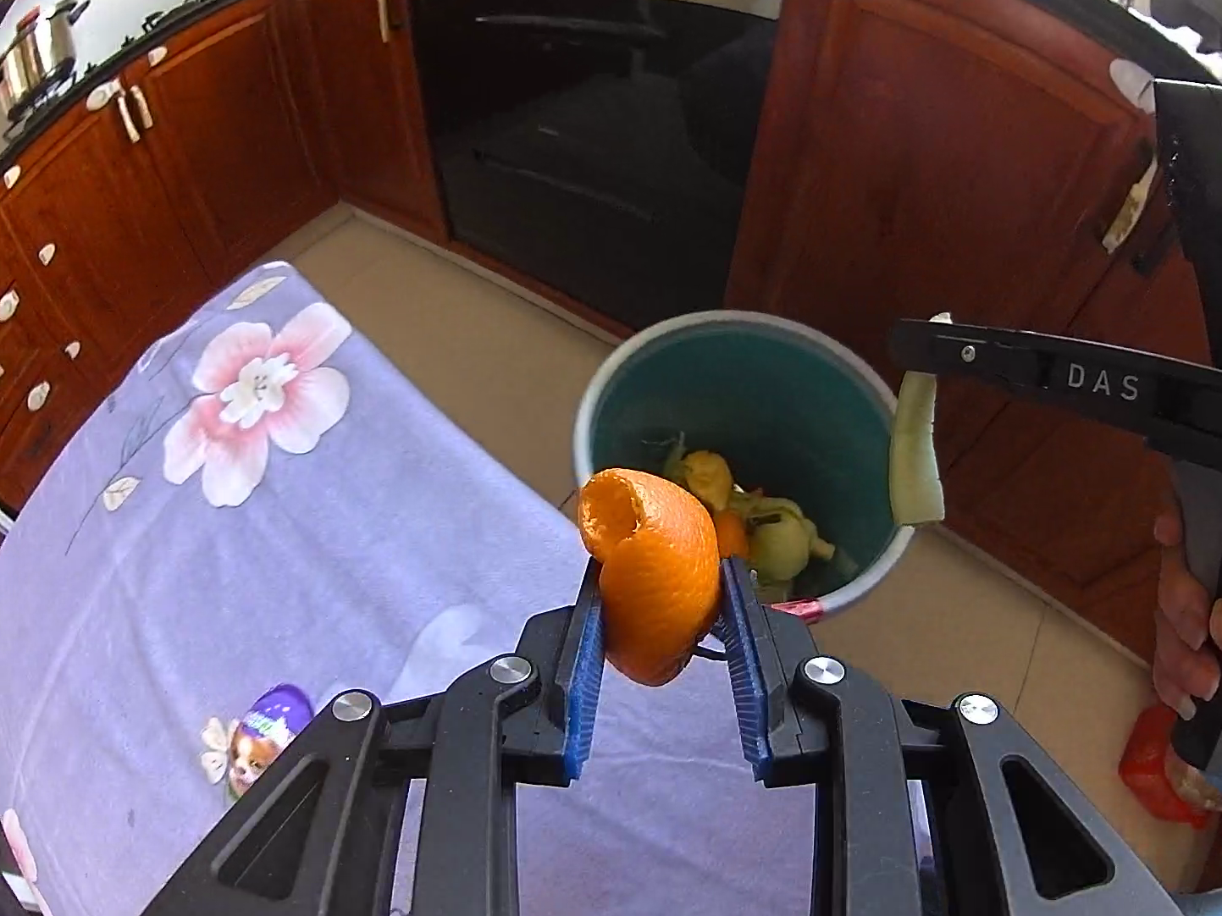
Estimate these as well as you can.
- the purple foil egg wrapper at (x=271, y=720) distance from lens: 14.9 centimeters
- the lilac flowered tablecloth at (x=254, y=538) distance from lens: 20.8 centimeters
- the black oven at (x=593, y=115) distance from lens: 54.1 centimeters
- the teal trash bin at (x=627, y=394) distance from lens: 37.8 centimeters
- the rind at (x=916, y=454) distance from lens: 18.1 centimeters
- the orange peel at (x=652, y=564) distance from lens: 9.7 centimeters
